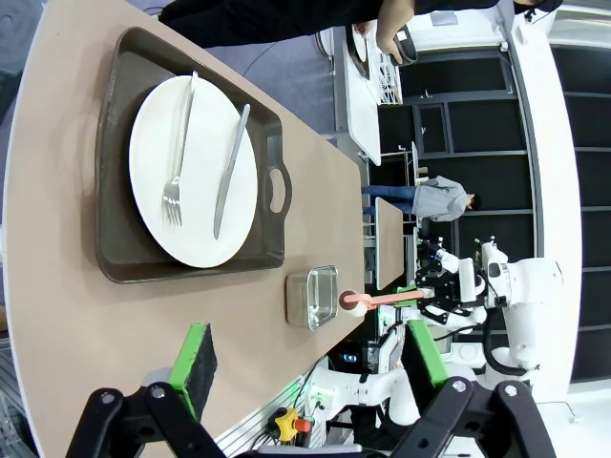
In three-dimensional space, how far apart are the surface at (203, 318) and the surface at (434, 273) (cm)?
46.4 centimetres
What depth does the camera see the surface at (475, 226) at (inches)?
155.6 inches, roughly.
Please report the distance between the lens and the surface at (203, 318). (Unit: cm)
That's 46.4 centimetres.
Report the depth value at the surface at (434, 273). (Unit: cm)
The depth is 67.9 centimetres.
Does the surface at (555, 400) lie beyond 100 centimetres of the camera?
Yes
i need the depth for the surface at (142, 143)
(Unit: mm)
About 348 millimetres from the camera.
